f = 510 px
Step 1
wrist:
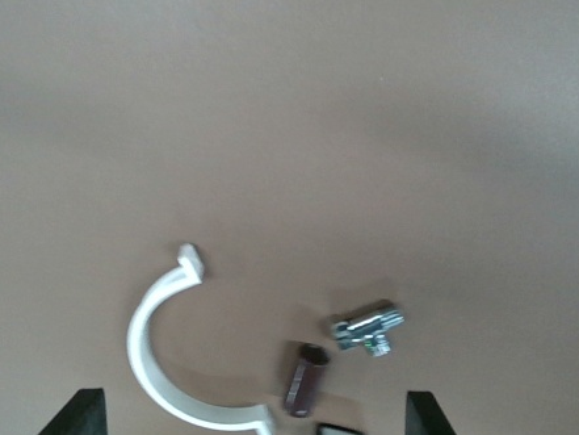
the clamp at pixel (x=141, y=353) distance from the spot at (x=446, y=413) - 29.1 cm
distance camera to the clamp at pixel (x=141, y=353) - 44.8 cm
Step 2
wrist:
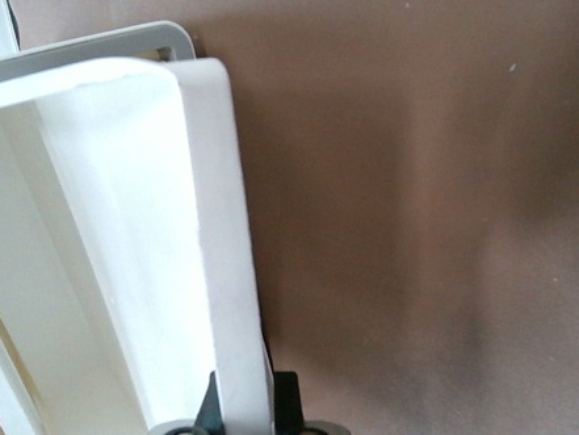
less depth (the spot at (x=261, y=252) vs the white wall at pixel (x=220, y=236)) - the white wall at pixel (x=220, y=236)
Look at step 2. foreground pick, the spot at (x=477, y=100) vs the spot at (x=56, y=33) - the spot at (x=477, y=100)
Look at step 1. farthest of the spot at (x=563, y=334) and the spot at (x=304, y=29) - the spot at (x=563, y=334)
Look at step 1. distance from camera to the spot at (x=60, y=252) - 43.7 cm
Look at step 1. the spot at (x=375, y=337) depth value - 43.6 cm
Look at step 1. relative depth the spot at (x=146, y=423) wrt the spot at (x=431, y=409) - 35.9 cm
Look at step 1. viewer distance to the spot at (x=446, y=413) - 47.9 cm
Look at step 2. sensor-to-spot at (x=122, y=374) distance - 38.3 cm
